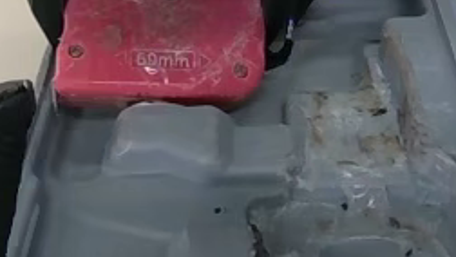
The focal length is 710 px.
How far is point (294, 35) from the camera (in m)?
0.234
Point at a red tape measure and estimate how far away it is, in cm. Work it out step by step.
Pixel: (161, 17)
Opposite edges: (66, 8), (264, 10)
Apparent size = √((264 - 66)² + (10 - 8)²) = 198 px
Real size ≈ 5.5 cm
Depth = focal length · real size / apparent size = 710 · 5.5 / 198 = 19.7 cm
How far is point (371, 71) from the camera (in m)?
0.213
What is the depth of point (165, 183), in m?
0.184
